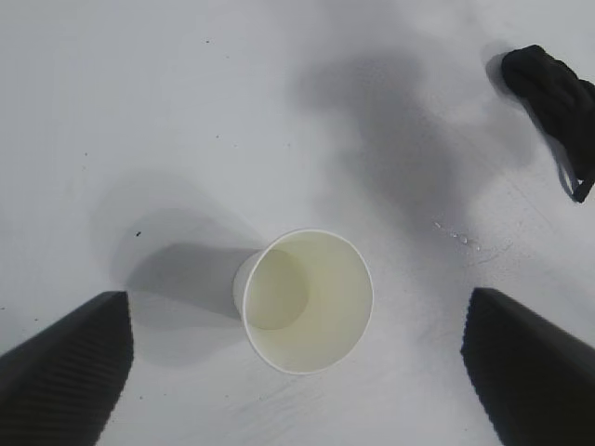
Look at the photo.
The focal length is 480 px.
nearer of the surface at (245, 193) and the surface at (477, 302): the surface at (477, 302)
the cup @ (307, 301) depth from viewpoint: 0.317 m
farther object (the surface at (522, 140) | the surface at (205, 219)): the surface at (522, 140)
